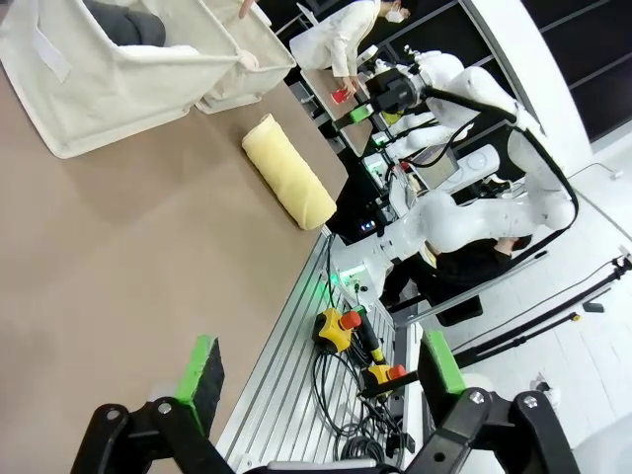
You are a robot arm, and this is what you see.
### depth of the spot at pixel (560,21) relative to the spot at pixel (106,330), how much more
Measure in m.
2.469 m

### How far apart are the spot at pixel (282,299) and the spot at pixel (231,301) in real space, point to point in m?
0.107 m

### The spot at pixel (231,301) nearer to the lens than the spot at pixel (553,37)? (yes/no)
yes

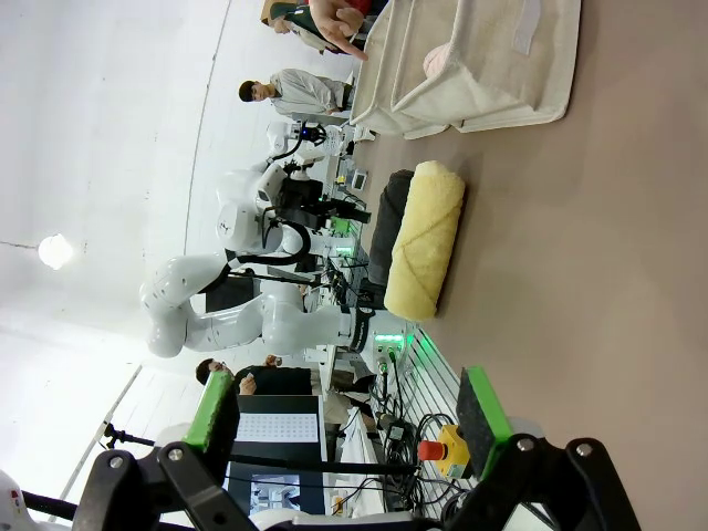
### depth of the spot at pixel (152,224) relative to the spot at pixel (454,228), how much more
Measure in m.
3.591 m

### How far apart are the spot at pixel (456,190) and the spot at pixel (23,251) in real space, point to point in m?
5.316 m

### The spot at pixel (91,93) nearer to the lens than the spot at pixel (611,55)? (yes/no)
no

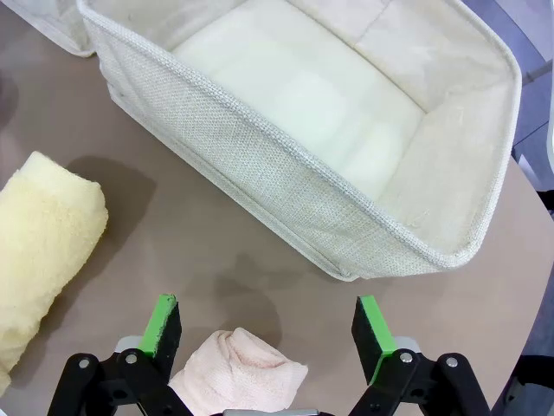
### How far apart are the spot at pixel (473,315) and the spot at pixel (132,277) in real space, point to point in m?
0.341 m

